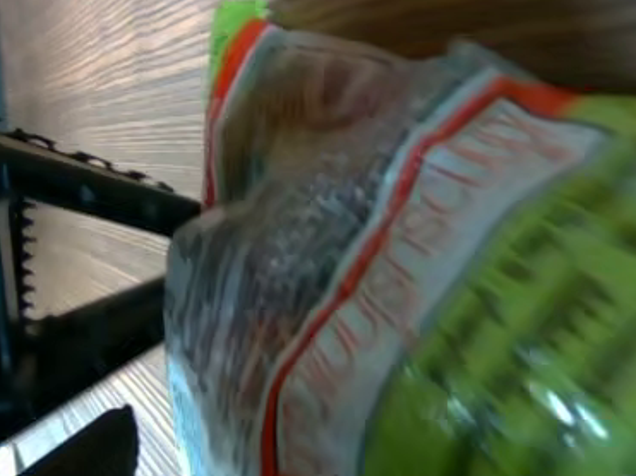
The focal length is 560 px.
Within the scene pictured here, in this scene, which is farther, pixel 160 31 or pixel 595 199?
pixel 160 31

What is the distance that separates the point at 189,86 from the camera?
17.4cm

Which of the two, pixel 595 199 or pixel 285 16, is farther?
pixel 285 16

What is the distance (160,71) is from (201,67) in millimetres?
33

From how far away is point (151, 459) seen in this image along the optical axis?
254 millimetres

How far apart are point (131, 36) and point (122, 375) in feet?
0.526

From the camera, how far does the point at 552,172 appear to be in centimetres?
7.1

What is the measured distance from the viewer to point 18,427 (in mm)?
106

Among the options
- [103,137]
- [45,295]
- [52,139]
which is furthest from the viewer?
[45,295]

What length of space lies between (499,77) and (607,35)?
0.015 m

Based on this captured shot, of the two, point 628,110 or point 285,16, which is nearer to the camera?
point 628,110

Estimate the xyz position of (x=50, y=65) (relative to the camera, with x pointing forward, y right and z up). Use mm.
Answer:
(314, -154, 99)

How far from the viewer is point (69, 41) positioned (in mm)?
277

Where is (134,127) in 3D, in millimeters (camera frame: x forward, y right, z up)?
(217, -73, 44)

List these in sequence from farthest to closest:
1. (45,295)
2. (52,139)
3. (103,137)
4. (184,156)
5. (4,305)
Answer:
(45,295), (52,139), (103,137), (184,156), (4,305)

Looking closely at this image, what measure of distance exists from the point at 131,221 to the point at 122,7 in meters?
0.133

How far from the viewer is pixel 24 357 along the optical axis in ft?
0.368

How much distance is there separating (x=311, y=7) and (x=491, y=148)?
65mm

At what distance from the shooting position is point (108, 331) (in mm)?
121

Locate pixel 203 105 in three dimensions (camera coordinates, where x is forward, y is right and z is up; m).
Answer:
(0.169, -0.035, 0.041)

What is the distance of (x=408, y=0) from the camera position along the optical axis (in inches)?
3.94

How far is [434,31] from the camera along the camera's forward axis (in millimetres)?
97

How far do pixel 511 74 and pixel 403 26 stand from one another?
0.090 ft
